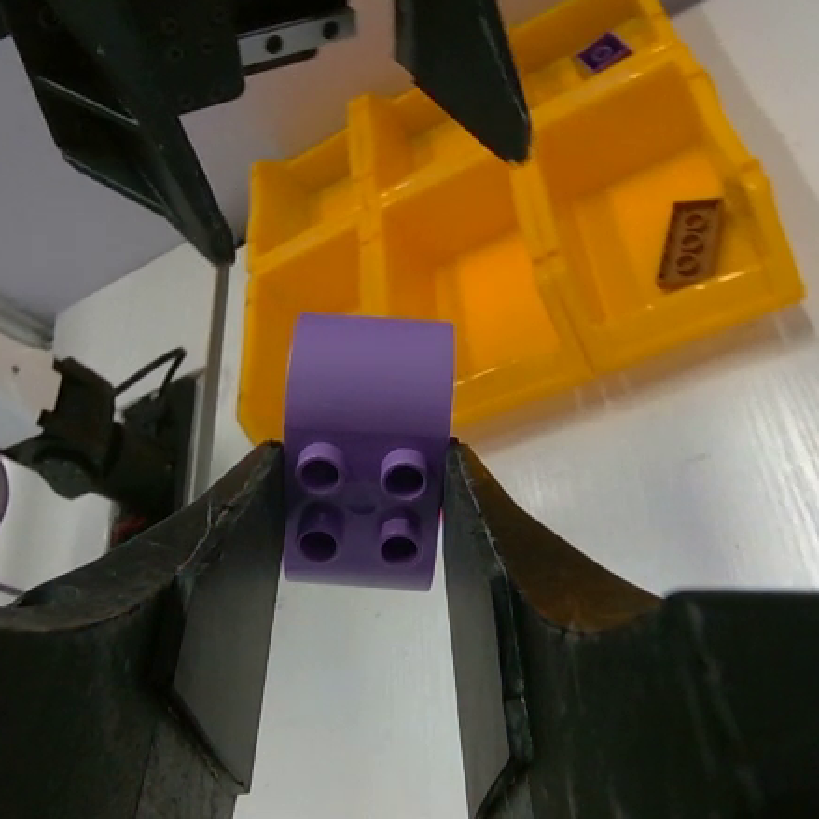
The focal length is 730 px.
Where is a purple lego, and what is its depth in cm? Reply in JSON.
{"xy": [368, 403], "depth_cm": 13.7}
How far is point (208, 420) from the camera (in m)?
0.664
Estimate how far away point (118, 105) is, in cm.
17.4
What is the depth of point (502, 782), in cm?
7.2
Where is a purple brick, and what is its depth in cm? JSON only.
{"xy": [609, 43], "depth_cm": 55.6}
